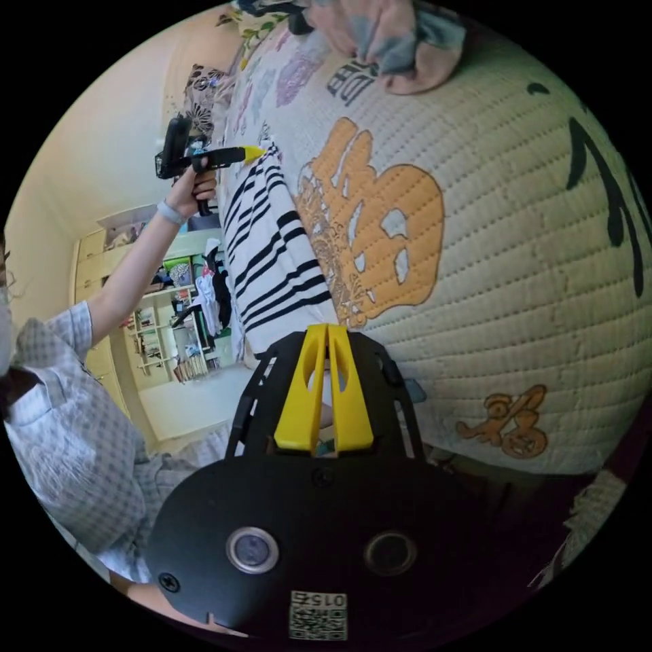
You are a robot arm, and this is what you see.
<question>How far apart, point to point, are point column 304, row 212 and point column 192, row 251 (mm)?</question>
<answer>They're about 2729 mm apart.</answer>
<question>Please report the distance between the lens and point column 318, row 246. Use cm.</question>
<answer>I'd estimate 14.7 cm.</answer>
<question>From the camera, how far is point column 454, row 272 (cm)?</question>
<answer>The depth is 7.0 cm.</answer>
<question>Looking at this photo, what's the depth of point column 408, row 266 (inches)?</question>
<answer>Somewhere near 3.5 in.</answer>
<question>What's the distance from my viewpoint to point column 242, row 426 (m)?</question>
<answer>Maybe 0.065 m.</answer>
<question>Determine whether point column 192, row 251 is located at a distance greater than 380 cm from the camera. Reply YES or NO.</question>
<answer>NO</answer>
